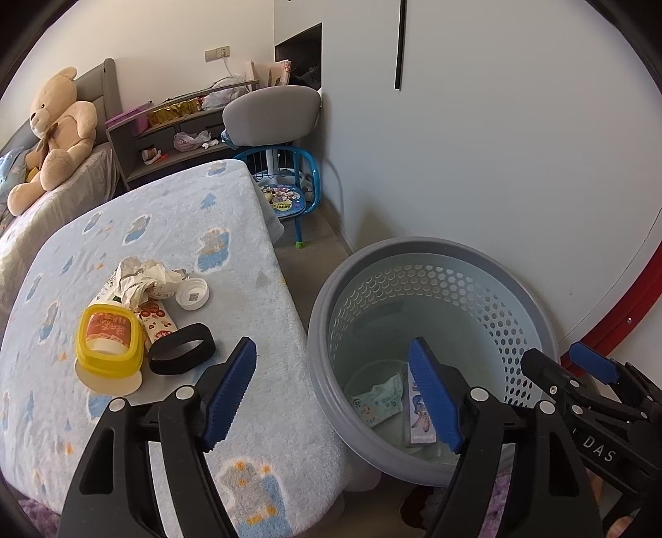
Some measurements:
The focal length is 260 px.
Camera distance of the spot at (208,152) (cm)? Approximately 102.3 centimetres
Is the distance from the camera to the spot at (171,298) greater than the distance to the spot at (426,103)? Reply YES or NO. NO
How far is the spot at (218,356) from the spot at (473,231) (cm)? Approximately 40.8 centimetres
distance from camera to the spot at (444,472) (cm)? Approximately 12.5 centimetres
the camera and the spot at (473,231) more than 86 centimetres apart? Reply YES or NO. NO
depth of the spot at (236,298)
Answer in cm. Approximately 25.9 centimetres
